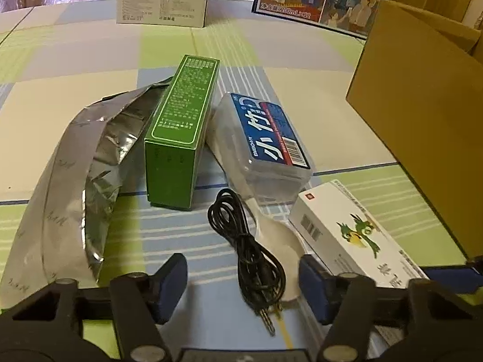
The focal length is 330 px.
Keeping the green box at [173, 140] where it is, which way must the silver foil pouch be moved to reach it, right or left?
right

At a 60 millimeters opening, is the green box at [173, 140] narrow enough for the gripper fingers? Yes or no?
yes

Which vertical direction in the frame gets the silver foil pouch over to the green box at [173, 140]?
up

